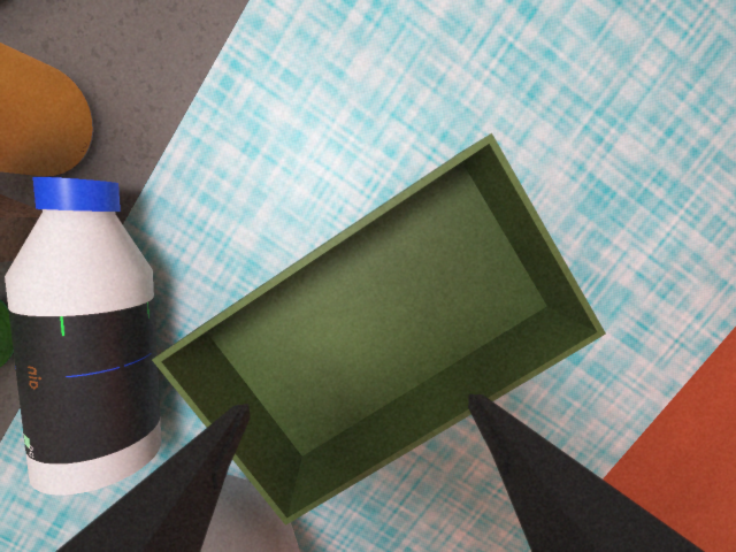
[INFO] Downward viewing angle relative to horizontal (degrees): 80
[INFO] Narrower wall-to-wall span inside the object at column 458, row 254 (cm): 9.3
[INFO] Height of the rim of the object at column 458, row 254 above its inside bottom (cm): 4.4
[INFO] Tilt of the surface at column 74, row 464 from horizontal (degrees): 16
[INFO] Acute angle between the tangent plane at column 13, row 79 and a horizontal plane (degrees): 90
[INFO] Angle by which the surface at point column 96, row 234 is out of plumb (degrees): 33
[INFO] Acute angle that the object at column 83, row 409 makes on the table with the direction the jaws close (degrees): 86
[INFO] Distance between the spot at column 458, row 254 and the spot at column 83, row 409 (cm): 18.7
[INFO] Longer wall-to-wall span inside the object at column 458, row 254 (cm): 16.3
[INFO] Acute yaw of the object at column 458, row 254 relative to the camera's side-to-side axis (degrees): 33
